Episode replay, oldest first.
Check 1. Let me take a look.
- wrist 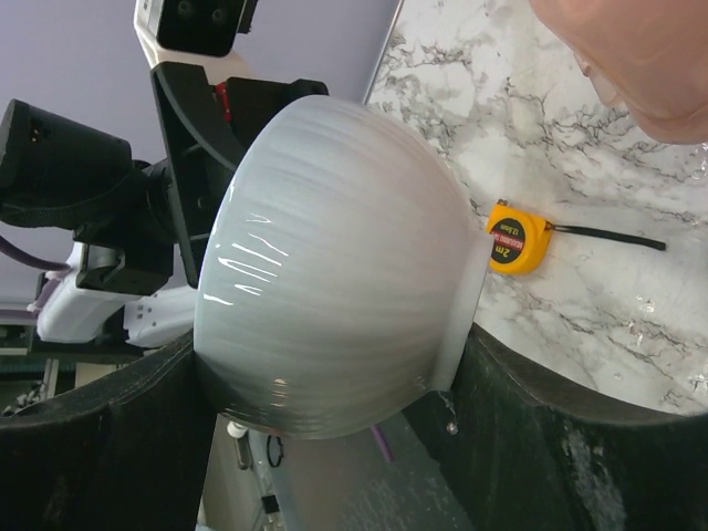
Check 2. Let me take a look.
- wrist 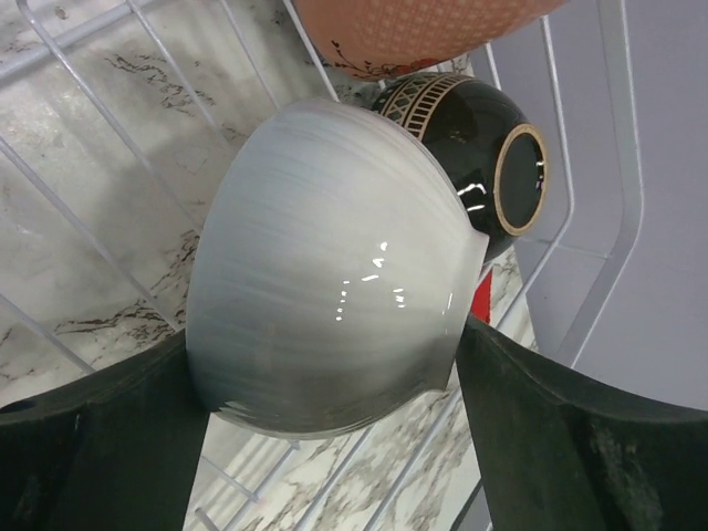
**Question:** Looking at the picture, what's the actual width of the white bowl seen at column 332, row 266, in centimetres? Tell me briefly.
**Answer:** roughly 7.2 centimetres

